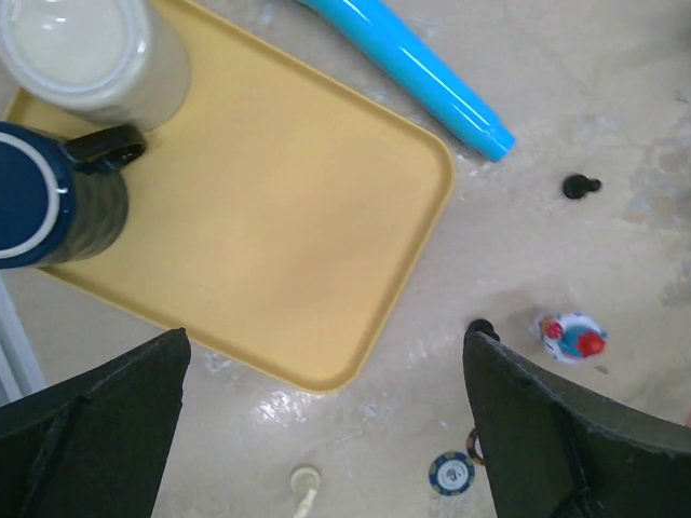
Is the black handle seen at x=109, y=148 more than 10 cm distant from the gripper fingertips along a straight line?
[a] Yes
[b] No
a
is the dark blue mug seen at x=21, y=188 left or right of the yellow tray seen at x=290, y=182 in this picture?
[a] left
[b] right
a
